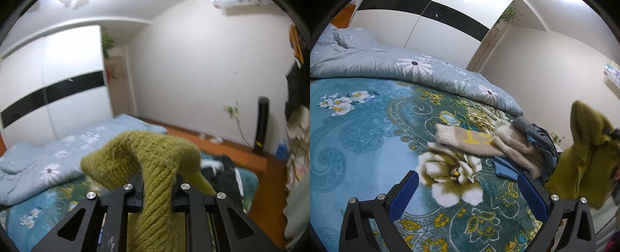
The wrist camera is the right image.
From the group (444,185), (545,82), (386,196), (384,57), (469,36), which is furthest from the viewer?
(545,82)

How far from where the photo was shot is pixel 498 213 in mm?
203

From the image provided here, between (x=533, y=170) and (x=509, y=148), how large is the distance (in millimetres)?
108

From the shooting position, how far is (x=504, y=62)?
2.474 meters

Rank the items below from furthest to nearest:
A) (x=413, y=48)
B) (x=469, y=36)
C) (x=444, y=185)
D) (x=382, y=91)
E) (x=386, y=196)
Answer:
(x=469, y=36) > (x=413, y=48) > (x=382, y=91) > (x=444, y=185) > (x=386, y=196)

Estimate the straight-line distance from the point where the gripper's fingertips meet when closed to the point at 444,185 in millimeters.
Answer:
103

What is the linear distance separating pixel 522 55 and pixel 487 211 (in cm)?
295.8

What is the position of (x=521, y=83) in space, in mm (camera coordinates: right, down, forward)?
(1131, -1079, 2081)

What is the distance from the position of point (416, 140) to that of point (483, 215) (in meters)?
0.216

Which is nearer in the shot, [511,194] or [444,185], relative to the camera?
[444,185]

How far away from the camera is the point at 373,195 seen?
0.125m

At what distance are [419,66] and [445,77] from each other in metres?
0.145

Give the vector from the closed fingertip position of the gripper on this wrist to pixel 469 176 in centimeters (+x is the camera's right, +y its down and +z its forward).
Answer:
(0.5, 5.4, 12.0)

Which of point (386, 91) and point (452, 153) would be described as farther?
point (386, 91)

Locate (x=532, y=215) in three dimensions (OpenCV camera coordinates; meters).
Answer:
(0.177, 0.215, 0.233)

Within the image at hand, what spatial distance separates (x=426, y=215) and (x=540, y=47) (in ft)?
9.766

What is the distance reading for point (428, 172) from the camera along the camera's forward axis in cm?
21.0

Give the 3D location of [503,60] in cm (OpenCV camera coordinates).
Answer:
(93.0, -191.9, 248.1)

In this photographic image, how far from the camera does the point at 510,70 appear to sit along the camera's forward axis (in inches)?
91.55

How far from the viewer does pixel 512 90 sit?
7.456 feet

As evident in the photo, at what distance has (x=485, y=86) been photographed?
2.337ft

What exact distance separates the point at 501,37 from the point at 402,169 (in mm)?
3915

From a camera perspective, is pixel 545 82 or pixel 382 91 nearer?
pixel 382 91

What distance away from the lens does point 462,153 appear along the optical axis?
0.295 metres

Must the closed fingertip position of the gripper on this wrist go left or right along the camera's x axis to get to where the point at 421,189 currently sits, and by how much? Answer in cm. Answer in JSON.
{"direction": "left", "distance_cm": 7.6}

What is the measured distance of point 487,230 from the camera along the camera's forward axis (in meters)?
0.166

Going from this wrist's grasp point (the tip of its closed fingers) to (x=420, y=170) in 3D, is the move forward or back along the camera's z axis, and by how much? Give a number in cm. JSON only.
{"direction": "forward", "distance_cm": 7.5}
